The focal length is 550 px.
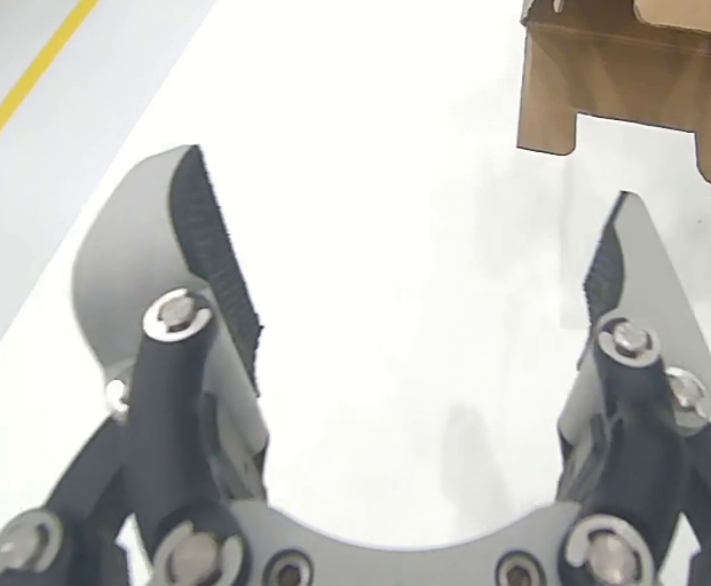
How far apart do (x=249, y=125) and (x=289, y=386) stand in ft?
0.750

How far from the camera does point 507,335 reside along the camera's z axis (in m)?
0.345

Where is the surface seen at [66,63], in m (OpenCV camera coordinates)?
(-0.931, -0.728, 1.723)

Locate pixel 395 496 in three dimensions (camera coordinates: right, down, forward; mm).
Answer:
(24, 119, 347)

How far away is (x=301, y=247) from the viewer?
42.2cm

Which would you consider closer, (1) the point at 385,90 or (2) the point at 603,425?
(2) the point at 603,425

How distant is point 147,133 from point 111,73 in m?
1.333

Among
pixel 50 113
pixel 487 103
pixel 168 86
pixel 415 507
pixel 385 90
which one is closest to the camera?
pixel 415 507

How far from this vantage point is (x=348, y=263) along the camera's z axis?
0.404 metres

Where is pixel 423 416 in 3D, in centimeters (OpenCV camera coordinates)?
(4.2, 7.5, 35.4)

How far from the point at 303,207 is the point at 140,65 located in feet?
4.706

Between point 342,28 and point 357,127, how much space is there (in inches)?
4.39

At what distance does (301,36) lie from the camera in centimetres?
48.3

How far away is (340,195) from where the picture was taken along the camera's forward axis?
16.63 inches

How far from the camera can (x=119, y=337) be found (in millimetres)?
92

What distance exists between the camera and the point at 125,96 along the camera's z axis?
1.565 meters

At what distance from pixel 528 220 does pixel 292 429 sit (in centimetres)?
20.9

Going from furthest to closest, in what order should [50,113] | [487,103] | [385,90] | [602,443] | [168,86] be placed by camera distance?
1. [50,113]
2. [168,86]
3. [385,90]
4. [487,103]
5. [602,443]

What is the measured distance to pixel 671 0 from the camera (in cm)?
11.0

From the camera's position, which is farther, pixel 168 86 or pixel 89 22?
pixel 89 22

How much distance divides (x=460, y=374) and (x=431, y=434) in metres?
0.039

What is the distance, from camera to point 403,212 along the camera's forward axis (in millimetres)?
397

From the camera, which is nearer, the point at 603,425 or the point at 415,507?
the point at 603,425
